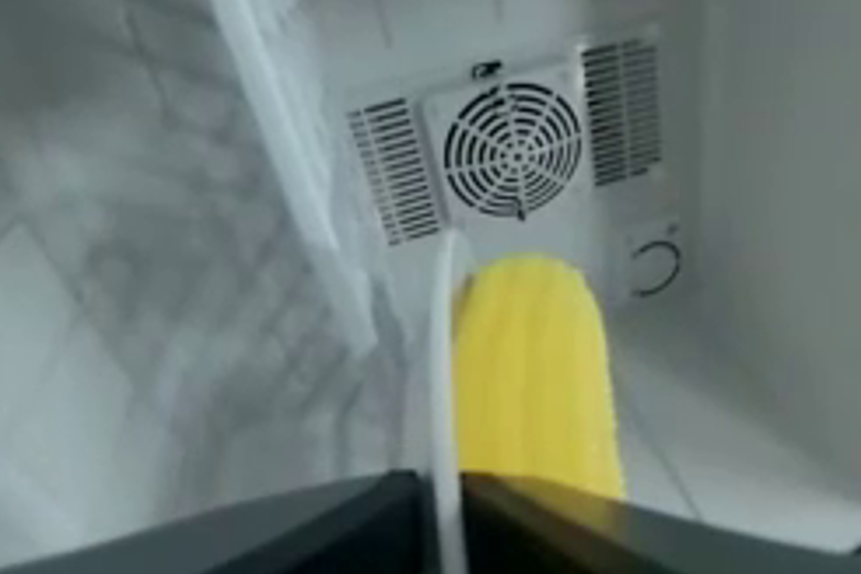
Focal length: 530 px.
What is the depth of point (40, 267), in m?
0.224
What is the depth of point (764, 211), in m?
0.286
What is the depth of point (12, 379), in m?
0.185
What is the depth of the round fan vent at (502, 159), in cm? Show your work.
Physical size: about 8.1 cm
Edge pixels: (462, 200), (564, 98)
Size in pixels = sqrt((564 - 462)^2 + (200 - 98)^2) = 144 px
Distance = focal length * physical size / size in pixels = 530 * 8.1 / 144 = 29.8 cm
